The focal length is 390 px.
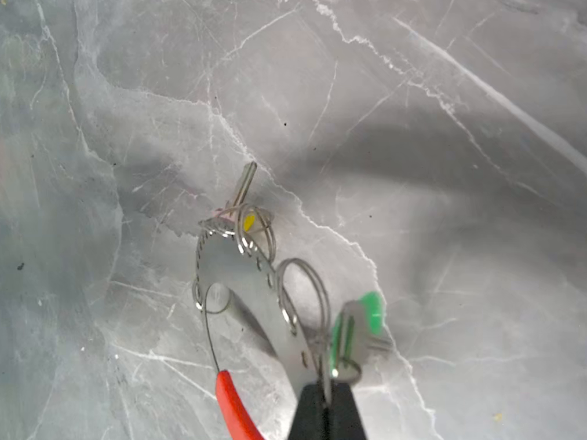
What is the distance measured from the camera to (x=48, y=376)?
32.8 cm

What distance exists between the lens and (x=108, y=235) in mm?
299

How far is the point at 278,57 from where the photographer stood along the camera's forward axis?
221 mm

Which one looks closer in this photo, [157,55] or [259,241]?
[259,241]

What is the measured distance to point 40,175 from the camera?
0.360 m

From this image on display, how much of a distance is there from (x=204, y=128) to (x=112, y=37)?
13.8 centimetres

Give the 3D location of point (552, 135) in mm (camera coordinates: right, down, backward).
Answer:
(103, -32, -145)

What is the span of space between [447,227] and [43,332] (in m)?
0.325

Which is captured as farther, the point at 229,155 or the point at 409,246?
the point at 229,155

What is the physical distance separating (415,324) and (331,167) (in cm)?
8.1

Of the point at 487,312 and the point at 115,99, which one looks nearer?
the point at 487,312

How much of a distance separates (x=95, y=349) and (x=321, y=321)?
0.611 feet

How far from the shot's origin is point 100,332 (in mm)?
296

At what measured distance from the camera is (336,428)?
8.0 centimetres

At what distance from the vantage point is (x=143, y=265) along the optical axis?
0.275 m

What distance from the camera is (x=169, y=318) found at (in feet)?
0.846

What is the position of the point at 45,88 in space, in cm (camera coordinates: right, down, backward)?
(-22.6, -11.5, -36.8)
